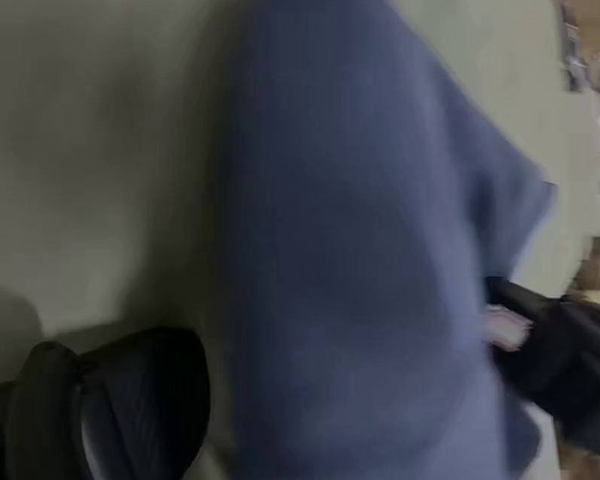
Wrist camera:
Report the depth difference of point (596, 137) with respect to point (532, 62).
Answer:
Around 22.3 cm.
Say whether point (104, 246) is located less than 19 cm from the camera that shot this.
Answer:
Yep.
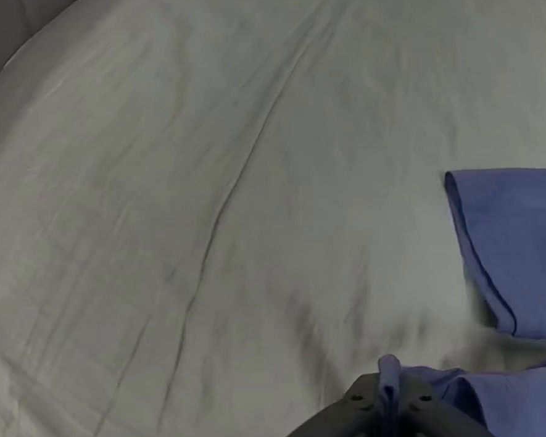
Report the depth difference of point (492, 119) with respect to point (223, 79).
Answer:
Around -6.6 cm.
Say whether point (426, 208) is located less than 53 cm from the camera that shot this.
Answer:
Yep.
